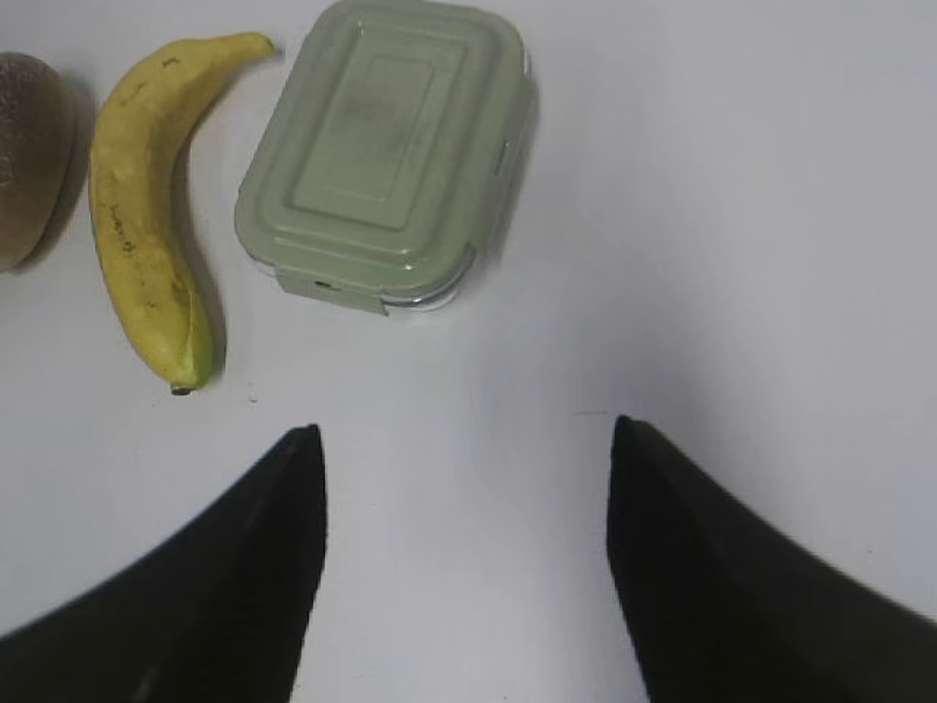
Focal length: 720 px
The approach depth from the fingertips to the banana near (148, 117) is about 266 mm.
The approach depth from the fingertips to the golden-brown bread near (37, 113) is about 267 mm.
The side of the gripper that the golden-brown bread near (37, 113) is on is the left.
To reach the banana near (148, 117), the hand has to go left.
Aiming the end effector at the golden-brown bread near (37, 113) requires, in the camera image, a move up.
Aligning the fingers with the banana near (148, 117), as seen in the wrist camera, takes a vertical move of 19 mm up.
